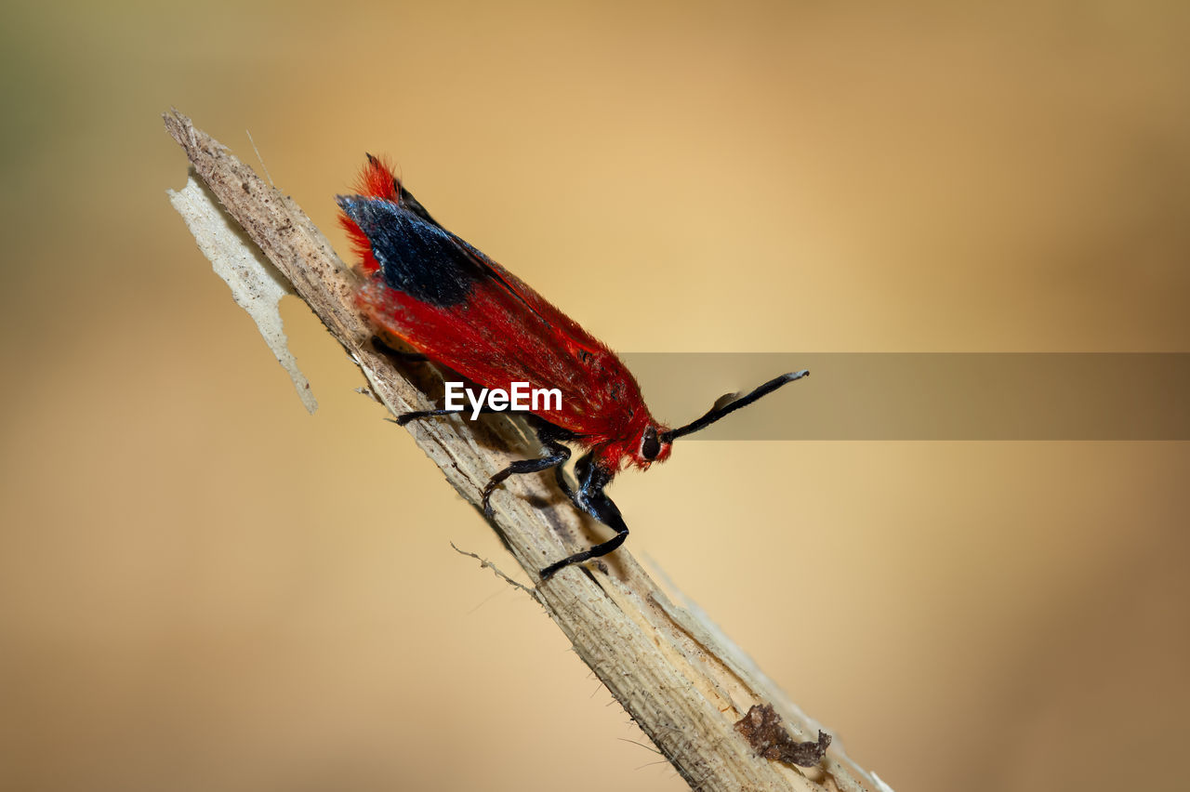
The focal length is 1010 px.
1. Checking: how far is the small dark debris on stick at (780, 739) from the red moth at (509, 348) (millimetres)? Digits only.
16
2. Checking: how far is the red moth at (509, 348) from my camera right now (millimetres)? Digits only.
35
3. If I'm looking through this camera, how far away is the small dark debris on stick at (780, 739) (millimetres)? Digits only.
34
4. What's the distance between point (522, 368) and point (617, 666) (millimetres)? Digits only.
11
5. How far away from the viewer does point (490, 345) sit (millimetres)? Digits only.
35
